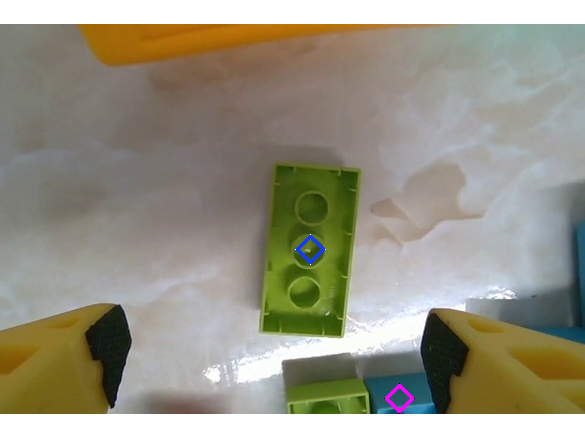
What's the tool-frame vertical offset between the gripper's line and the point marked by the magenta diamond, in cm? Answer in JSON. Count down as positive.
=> {"down_cm": 6.4}
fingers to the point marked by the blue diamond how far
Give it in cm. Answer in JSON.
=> {"result_cm": 5.8}
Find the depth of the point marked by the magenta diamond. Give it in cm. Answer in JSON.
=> {"result_cm": 14.4}
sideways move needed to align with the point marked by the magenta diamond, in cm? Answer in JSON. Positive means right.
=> {"right_cm": 4.8}
